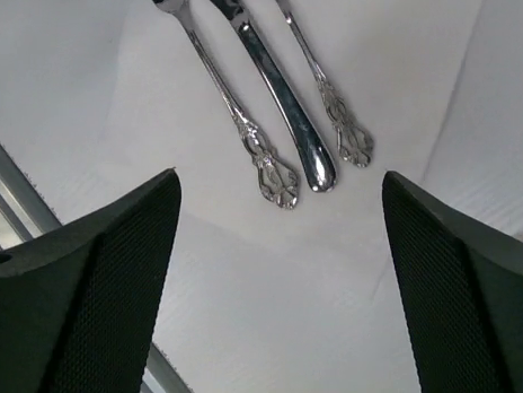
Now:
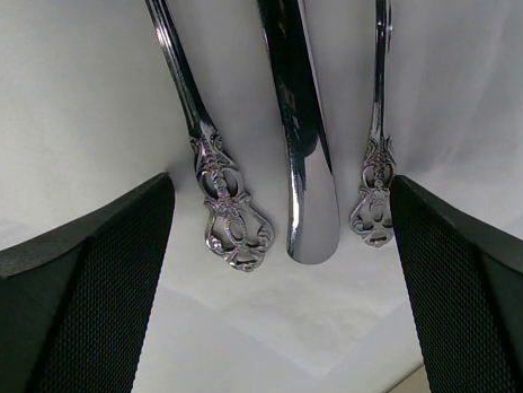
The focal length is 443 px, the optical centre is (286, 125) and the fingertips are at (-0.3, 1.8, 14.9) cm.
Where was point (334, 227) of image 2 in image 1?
[328, 158]
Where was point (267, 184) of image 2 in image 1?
[282, 140]
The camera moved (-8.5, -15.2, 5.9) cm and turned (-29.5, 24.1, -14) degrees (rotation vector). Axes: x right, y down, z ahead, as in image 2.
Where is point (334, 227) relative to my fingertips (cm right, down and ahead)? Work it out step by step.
Same point in image 1: (328, 158)
Lens distortion: small
With the camera's turn undone = (328, 158) rotated by (29.5, -24.1, 14) degrees = (149, -105)
Disparity in y = -105 - 227 = -332 px
Pixels from centre = -105 - 125 = -230 px
Depth = (focal length * move down - pixels from centre * move ahead) / disparity = (443 * (-15.2) - (-230) * 5.9) / (-332) = (-6733.6 - (-1357)) / (-332) = -5376.6 / (-332) = 16.2 cm
Right of the camera = (x - centre x) * depth / focal length = (334 - 286) * 16.2 / 443 = 1.8 cm
Down from the camera = (y - centre y) * depth / focal length = (227 - 125) * 16.2 / 443 = 3.7 cm
From the fingertips = (right, down, depth) - fingertips = (1.8, 3.7, 16.2) - (-0.3, 1.8, 14.9) = (2.1, 1.9, 1.3) cm
Is that point where the fingertips would close? no
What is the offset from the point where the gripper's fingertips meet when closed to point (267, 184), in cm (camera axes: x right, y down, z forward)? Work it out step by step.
Same point in image 1: (282, 140)
Lens distortion: small
With the camera's turn undone = (282, 140) rotated by (29.5, -24.1, 14) degrees = (95, -149)
Disparity in y = -149 - 184 = -333 px
Pixels from centre = -149 - 125 = -274 px
Depth = (focal length * move down - pixels from centre * move ahead) / disparity = (443 * (-15.2) - (-274) * 5.9) / (-333) = (-6733.6 - (-1616.6)) / (-333) = -5117 / (-333) = 15.4 cm
Right of the camera = (x - centre x) * depth / focal length = (267 - 286) * 15.4 / 443 = -0.7 cm
Down from the camera = (y - centre y) * depth / focal length = (184 - 125) * 15.4 / 443 = 2.1 cm
From the fingertips = (right, down, depth) - fingertips = (-0.7, 2.1, 15.4) - (-0.3, 1.8, 14.9) = (-0.4, 0.3, 0.5) cm
Is that point where the fingertips would close? yes
